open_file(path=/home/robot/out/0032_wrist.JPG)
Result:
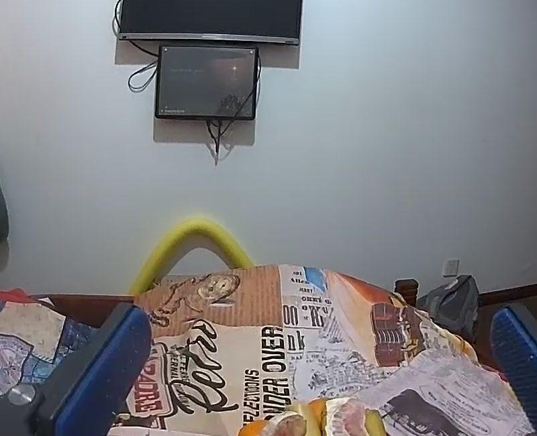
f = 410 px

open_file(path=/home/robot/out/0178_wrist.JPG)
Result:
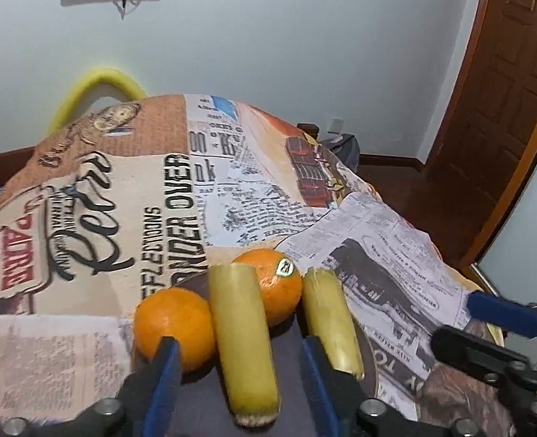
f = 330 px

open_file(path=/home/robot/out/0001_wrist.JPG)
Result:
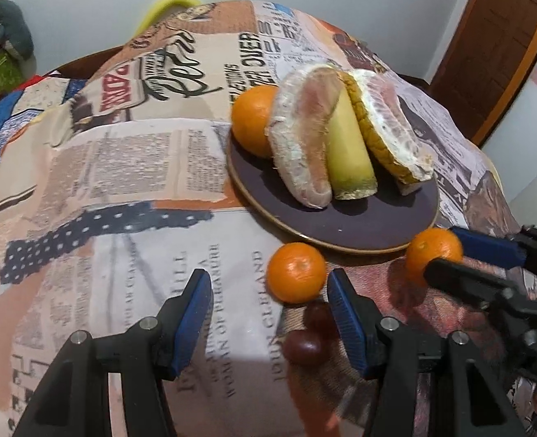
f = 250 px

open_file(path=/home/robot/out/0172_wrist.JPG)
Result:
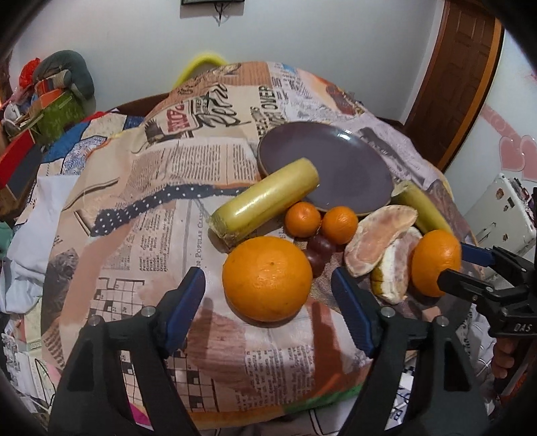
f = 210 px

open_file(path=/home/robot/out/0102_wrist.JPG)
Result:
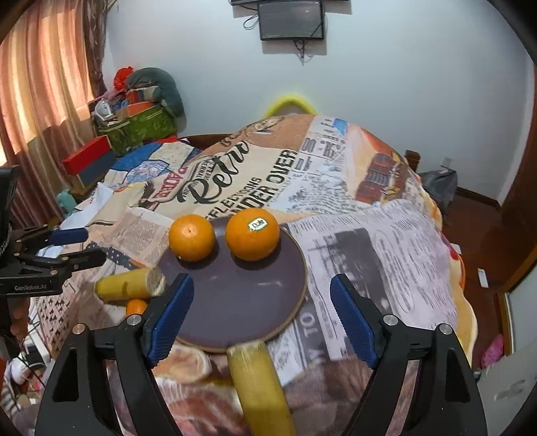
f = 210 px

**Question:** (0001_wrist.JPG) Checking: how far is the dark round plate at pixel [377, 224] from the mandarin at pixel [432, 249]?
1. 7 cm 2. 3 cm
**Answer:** 1

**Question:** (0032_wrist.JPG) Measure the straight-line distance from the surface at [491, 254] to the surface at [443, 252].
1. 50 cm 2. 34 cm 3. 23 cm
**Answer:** 2

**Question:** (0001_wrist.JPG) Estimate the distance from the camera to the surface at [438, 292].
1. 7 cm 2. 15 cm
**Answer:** 2

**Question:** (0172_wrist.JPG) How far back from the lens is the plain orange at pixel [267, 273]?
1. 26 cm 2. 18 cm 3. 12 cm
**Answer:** 3

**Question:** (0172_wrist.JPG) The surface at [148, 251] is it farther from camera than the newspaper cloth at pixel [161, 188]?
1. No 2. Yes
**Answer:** 1

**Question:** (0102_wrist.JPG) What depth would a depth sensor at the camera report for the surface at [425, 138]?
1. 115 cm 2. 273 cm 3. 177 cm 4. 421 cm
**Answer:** 1

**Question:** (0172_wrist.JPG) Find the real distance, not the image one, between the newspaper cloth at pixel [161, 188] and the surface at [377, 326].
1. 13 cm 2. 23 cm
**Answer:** 2

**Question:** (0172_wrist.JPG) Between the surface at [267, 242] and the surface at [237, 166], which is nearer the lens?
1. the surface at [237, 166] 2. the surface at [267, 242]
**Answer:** 2

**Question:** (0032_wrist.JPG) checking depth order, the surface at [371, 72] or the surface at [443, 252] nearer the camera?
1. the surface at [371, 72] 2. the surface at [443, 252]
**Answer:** 1

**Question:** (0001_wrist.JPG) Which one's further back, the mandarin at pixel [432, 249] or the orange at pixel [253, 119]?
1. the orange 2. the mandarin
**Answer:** 1

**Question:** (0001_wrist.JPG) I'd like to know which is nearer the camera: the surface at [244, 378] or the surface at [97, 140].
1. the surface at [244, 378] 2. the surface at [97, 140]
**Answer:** 1

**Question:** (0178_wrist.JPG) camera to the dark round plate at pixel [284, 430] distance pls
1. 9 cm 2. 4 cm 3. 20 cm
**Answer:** 3

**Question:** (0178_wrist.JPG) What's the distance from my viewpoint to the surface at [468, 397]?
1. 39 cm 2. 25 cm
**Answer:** 2

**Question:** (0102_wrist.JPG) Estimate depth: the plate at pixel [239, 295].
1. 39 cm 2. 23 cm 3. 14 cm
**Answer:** 2

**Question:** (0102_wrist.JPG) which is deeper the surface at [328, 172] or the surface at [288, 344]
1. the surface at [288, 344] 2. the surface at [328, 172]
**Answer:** 2

